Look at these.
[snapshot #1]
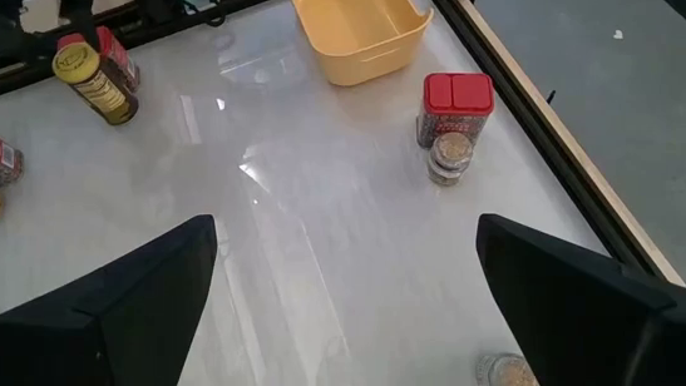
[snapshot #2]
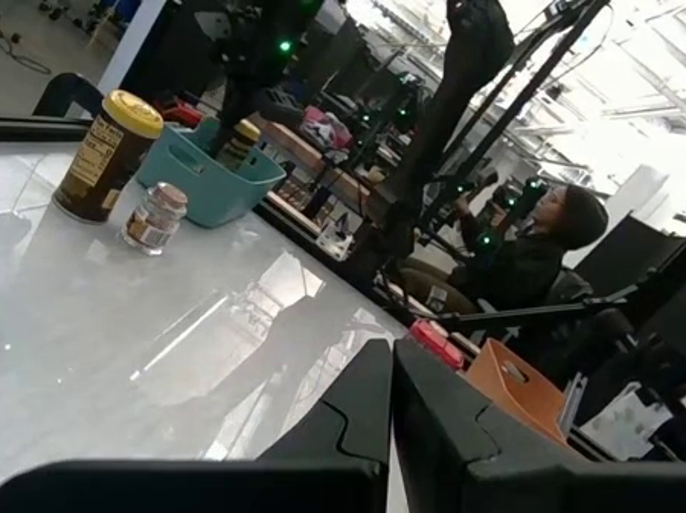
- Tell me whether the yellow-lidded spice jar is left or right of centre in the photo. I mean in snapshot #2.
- left
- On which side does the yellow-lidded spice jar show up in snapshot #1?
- left
